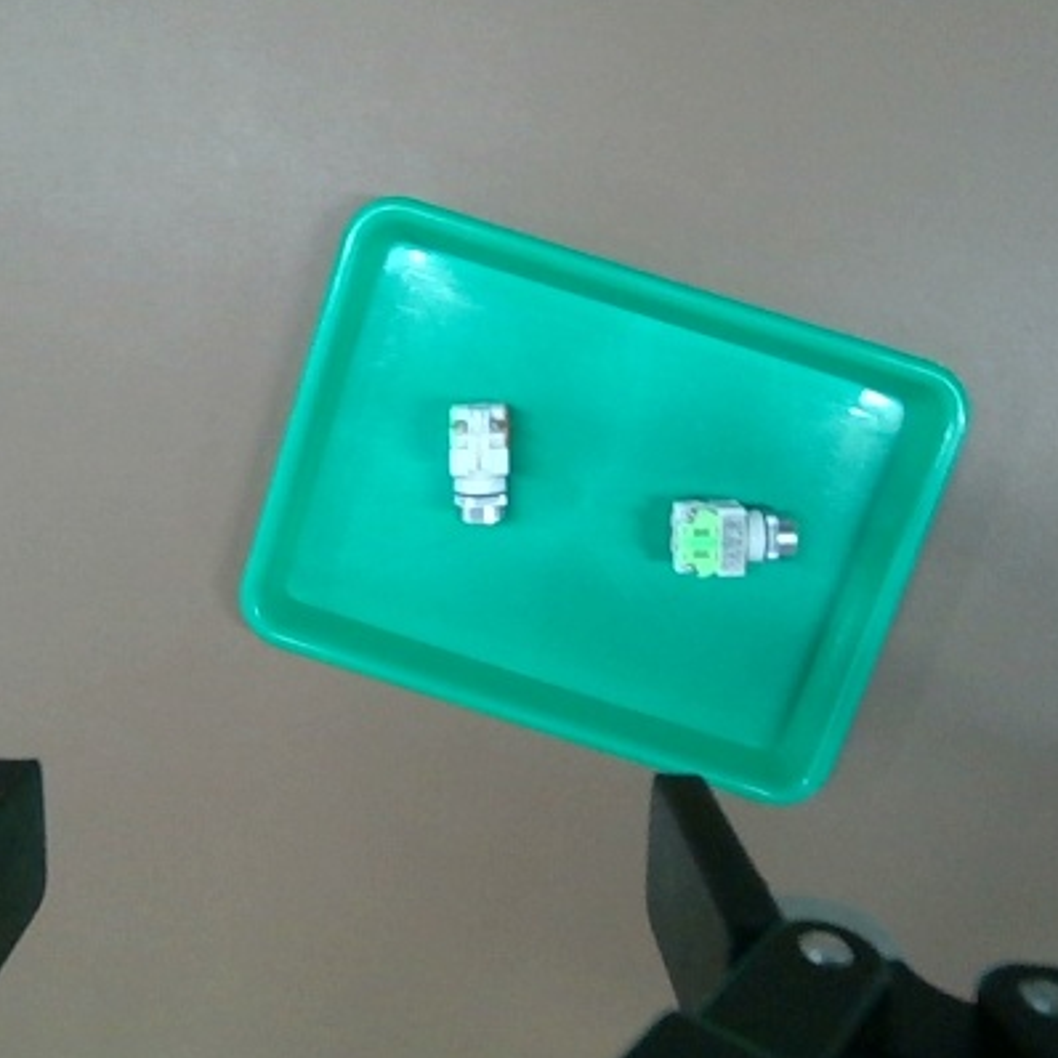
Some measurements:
**How much is the width of the green tray at (x=649, y=389), in centimeters?**
33.5 cm.

**Work out how far the green tray at (x=649, y=389) is from the camera's viewpoint. Report lengths in centimeters.**
56.0 cm.

